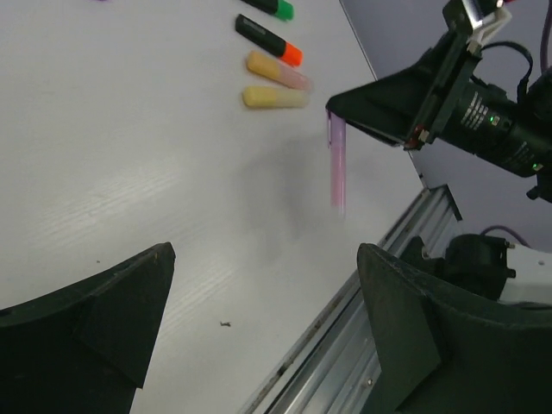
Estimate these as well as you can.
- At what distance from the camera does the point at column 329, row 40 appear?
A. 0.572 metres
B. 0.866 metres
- A
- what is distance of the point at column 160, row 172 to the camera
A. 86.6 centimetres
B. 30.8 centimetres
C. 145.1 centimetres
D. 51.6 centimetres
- B
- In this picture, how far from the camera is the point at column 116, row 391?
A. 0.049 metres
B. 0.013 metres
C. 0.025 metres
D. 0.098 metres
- D
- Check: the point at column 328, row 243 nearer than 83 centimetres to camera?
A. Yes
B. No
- A
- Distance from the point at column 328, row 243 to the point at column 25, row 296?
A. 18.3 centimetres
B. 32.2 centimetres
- B
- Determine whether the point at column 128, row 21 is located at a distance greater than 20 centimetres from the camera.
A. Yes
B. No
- A
